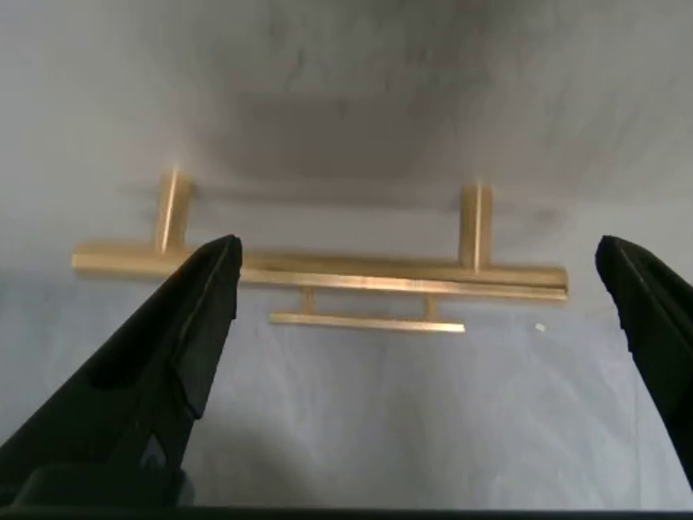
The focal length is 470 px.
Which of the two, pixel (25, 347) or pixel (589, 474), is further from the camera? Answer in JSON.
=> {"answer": "pixel (25, 347)"}
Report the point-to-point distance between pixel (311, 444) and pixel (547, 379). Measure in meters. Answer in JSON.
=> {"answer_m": 0.270}
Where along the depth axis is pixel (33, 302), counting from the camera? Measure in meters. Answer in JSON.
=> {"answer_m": 0.587}
